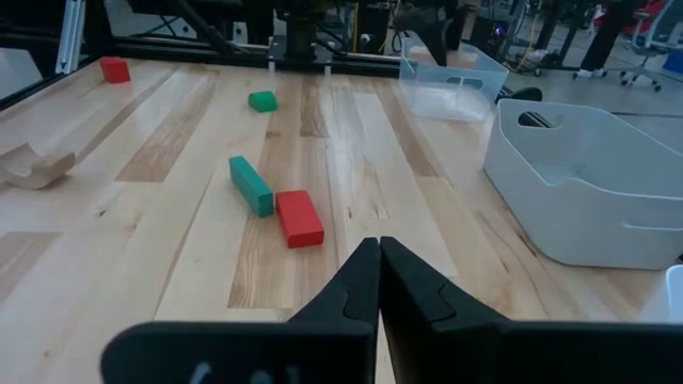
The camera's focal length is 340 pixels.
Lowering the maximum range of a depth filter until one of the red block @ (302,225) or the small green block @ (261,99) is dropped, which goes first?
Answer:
The small green block
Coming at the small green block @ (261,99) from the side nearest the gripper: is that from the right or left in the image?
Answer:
Right
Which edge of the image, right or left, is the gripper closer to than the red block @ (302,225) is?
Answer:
Right
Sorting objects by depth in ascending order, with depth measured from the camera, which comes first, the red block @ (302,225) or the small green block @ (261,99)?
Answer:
The red block
